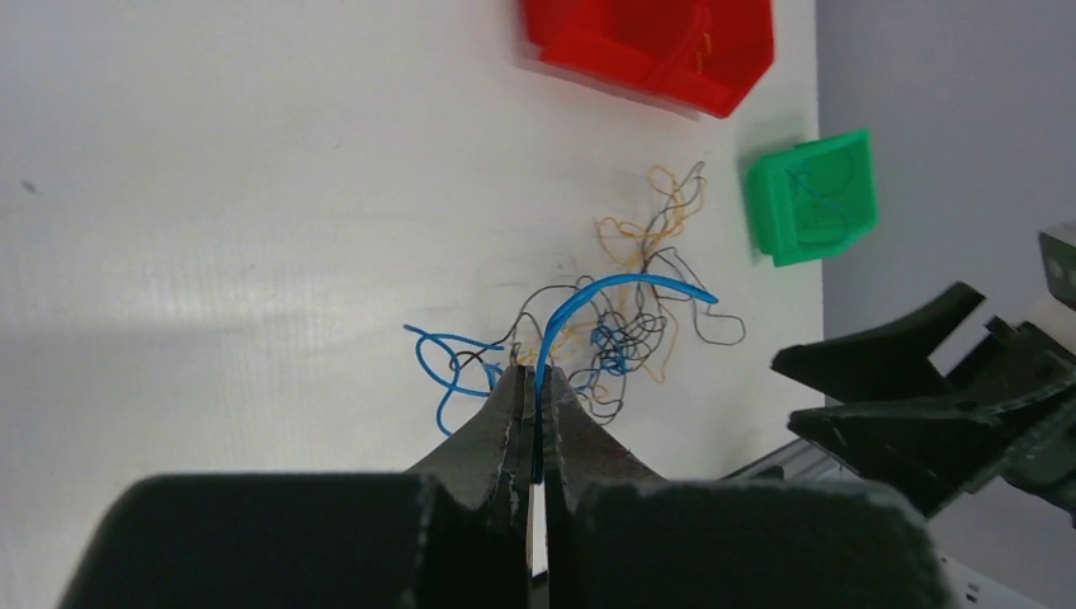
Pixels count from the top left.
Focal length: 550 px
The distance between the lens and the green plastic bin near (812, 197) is 68.9 cm.
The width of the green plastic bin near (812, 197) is 12.4 cm.
